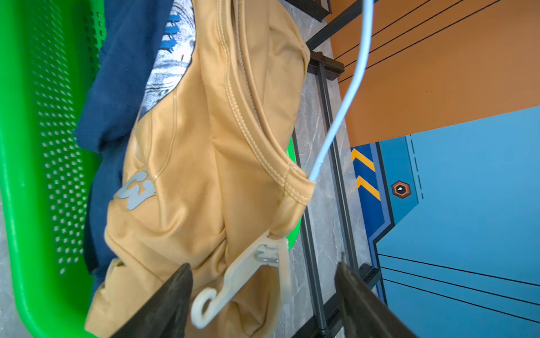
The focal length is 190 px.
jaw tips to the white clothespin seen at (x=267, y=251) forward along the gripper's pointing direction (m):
0.02
